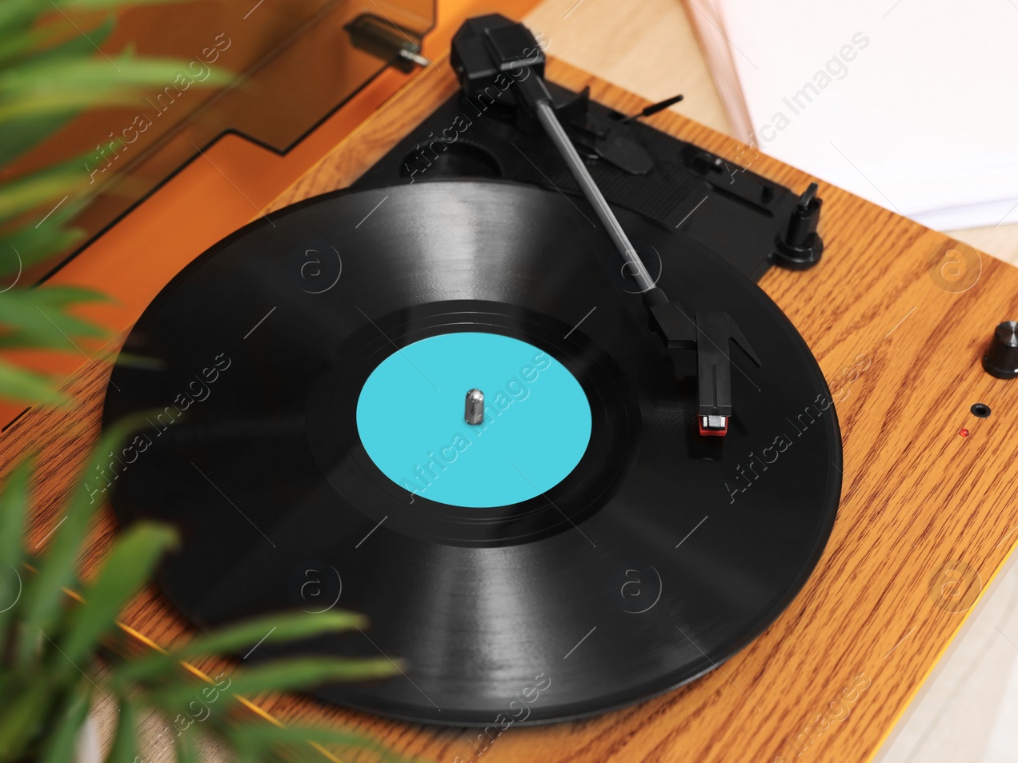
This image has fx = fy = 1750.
Comparing the point at (607, 273) and the point at (921, 148), the smaller distance from the camera belongs to the point at (607, 273).
The distance separating the turquoise record label @ (458, 447) and the black vinyl record @ (442, 565) is roughly 3.1 in.
Looking through the camera, the turquoise record label is about 29.4 in away.
Measured in 3D, the distance from the point at (921, 148) to the point at (687, 382) is 11.7 in.
The range from the camera to the black vinyl record @ (442, 565) is 26.8 in.
The estimated depth of the point at (687, 382) from the camera is 29.4 in.
